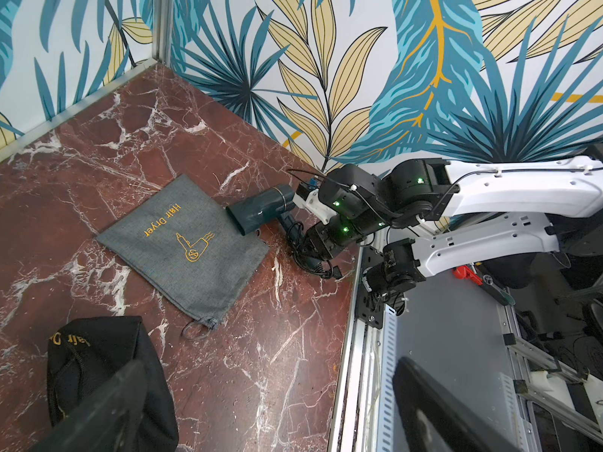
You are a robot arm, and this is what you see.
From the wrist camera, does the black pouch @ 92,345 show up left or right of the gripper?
I'd say left.
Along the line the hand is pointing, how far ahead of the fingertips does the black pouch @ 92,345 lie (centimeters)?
That'd be 14.1 cm.
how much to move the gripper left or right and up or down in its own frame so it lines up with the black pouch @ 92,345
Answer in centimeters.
Move the gripper 20.5 cm to the left and 16.3 cm down.
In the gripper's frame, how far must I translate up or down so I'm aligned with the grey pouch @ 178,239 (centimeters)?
For the arm to point straight at the grey pouch @ 178,239, its up/down shift in the gripper frame is 15.7 cm down.
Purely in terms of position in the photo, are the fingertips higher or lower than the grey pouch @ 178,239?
In the photo, the fingertips appear lower than the grey pouch @ 178,239.
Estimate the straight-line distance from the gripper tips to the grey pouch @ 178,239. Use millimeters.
The gap is 433 mm.
